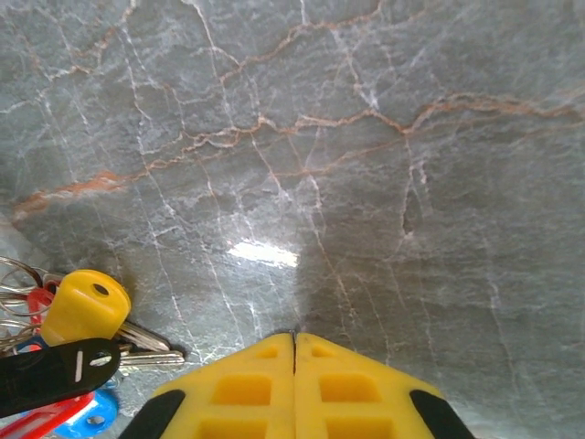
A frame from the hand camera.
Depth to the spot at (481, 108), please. About 6.9 cm
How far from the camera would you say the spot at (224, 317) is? About 10.6 cm
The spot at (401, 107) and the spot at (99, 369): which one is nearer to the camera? The spot at (401, 107)
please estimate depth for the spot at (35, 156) About 11.3 cm
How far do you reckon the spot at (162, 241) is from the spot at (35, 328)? About 6.3 cm
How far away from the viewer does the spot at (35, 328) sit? About 12.3 cm
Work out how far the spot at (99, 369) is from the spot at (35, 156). About 7.0 cm
